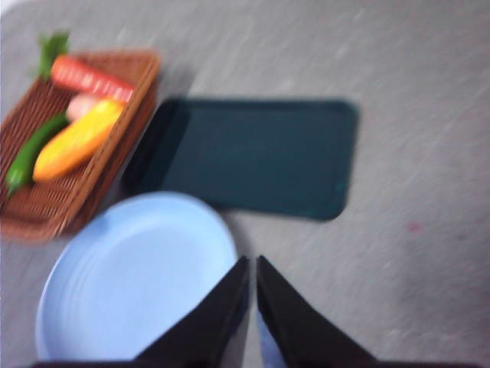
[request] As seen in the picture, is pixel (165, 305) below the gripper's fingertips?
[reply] Yep.
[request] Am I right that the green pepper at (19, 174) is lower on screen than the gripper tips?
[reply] Nope.
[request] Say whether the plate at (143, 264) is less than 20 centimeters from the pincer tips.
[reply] Nope
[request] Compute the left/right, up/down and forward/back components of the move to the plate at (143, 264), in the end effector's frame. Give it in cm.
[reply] Move the gripper 11.1 centimeters left, 13.5 centimeters down and 19.8 centimeters forward.
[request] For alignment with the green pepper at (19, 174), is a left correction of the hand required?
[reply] Yep
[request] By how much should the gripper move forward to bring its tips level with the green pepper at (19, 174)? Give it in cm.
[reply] 29.9 centimeters in the pointing direction.
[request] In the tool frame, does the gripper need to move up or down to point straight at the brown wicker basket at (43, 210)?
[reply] You'd move down.
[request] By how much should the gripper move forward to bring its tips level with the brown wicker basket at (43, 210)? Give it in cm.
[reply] About 27.7 centimeters along the axis.
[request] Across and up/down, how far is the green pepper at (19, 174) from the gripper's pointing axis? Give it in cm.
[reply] You'd move 28.6 centimeters left and 7.3 centimeters down.
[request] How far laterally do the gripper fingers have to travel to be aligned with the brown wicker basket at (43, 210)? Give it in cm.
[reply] Probably 25.3 centimeters left.
